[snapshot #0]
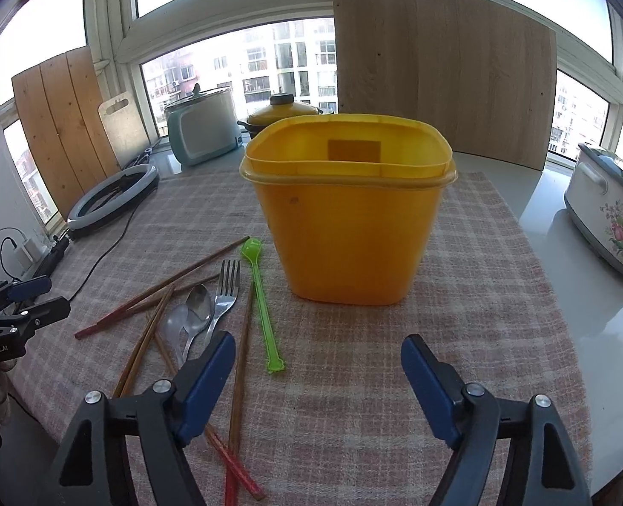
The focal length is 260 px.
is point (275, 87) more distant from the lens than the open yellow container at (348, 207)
yes
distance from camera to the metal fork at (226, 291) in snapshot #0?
26.1 cm
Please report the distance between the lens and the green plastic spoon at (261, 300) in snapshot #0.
24.9 cm
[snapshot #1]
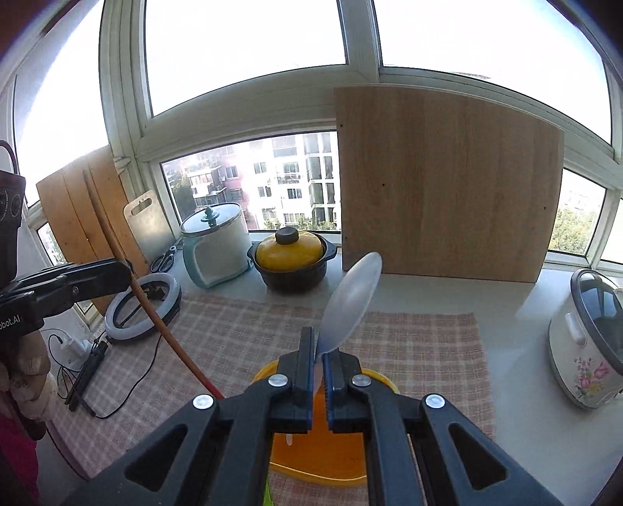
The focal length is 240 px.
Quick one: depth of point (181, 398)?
33.1 cm
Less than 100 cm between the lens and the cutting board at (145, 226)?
yes
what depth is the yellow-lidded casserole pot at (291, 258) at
48.1 cm
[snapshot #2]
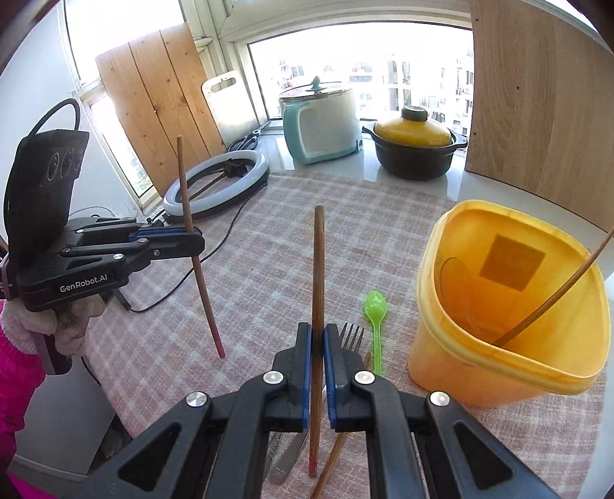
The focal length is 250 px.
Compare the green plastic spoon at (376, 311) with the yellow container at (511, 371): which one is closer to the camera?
the yellow container
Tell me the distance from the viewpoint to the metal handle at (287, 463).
16.1 cm
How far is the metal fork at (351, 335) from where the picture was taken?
24.1 cm
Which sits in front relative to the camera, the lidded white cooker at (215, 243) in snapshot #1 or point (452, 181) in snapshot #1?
point (452, 181) in snapshot #1
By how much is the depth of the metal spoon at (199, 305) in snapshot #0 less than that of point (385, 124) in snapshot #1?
13.8 cm
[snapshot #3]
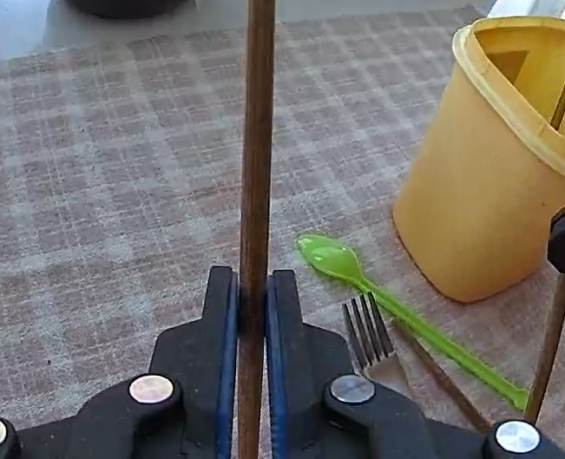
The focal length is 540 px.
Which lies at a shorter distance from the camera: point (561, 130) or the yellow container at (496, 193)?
the yellow container at (496, 193)
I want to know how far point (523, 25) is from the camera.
28.3 cm
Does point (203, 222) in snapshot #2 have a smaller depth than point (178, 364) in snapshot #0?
no
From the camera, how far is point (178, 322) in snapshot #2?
29.3 cm
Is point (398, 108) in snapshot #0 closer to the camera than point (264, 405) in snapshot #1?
no
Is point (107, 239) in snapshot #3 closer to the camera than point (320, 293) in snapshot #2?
no
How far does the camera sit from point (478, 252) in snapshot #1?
45.7 cm
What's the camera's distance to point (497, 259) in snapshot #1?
44.9 cm
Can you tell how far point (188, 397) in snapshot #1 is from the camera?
33.3 cm
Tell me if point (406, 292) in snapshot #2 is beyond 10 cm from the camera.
yes
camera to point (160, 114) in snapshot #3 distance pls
36.2 cm
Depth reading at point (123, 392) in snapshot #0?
17.4 cm
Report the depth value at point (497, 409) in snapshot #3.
28.5 cm
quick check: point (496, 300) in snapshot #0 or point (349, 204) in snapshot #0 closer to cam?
point (349, 204) in snapshot #0
